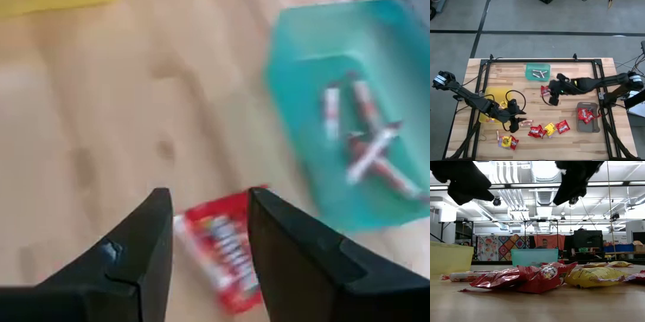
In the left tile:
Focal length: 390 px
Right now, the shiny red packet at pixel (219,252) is 18.1 centimetres from the gripper tips.
